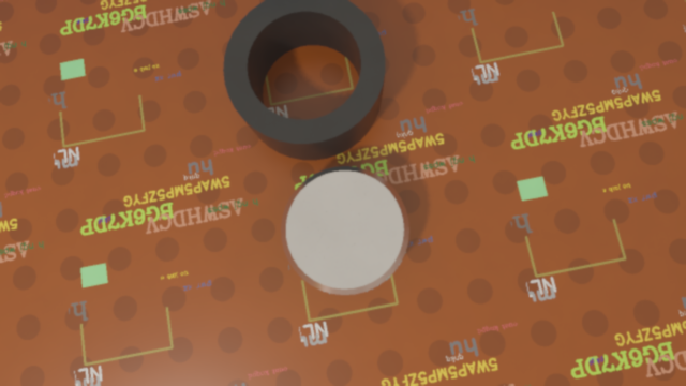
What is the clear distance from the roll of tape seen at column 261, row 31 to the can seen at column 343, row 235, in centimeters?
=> 1.4 centimetres
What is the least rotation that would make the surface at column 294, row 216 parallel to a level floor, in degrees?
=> 2 degrees
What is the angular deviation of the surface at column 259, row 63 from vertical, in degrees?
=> 0 degrees
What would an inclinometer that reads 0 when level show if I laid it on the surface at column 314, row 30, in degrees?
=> 90 degrees
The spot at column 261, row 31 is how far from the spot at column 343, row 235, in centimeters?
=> 14.7 centimetres
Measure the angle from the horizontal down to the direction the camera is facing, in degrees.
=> 81 degrees
